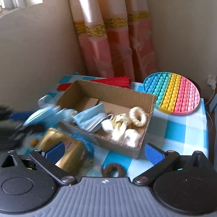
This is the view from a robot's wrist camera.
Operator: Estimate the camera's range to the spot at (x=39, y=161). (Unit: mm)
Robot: 68 mm
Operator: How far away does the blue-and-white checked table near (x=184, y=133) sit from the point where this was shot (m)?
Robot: 0.268 m
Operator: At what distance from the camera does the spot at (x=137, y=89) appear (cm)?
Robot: 39.9 cm
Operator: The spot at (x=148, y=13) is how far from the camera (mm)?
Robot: 657 mm
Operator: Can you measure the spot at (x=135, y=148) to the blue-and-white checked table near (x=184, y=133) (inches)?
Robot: 6.4 in
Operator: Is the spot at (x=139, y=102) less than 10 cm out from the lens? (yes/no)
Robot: No
